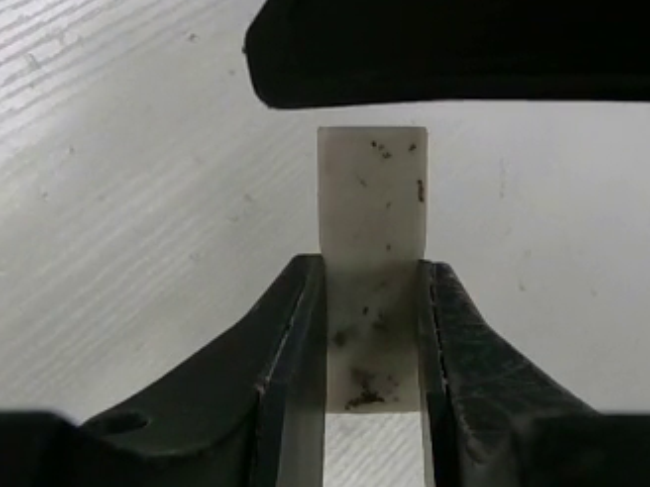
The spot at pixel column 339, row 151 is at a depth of 14.2 centimeters.
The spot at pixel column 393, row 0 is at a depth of 10.4 centimeters.
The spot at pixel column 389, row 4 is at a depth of 10.5 centimeters.
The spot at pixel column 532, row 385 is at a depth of 8.3 centimeters.
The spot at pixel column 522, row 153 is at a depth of 27.8 centimeters.
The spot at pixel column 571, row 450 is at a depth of 3.3 centimeters.
